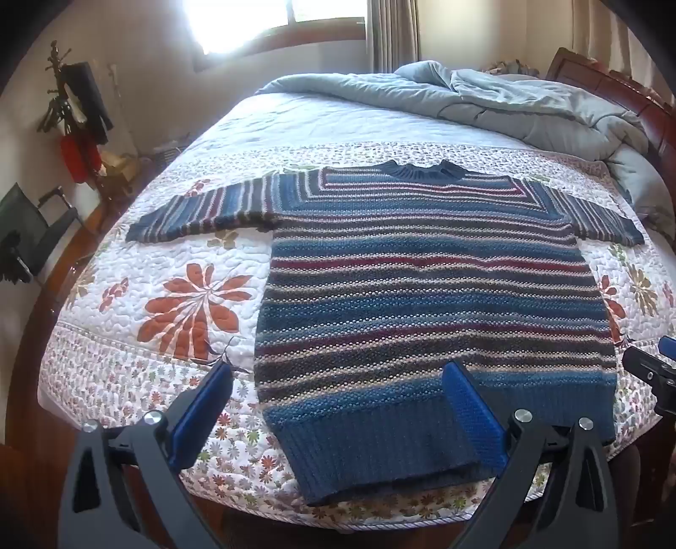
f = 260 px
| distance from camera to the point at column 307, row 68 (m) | 1.405 |
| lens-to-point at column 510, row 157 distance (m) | 0.540 |
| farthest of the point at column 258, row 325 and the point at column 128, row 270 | point at column 128, row 270 |
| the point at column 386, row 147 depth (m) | 0.610 |
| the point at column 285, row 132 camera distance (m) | 0.765 |
